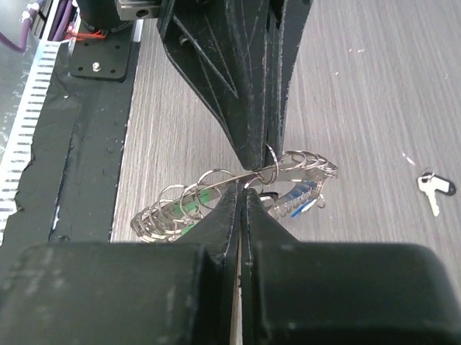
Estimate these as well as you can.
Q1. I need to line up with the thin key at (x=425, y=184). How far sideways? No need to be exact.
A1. 238 mm to the right

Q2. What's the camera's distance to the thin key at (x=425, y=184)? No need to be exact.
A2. 396 mm

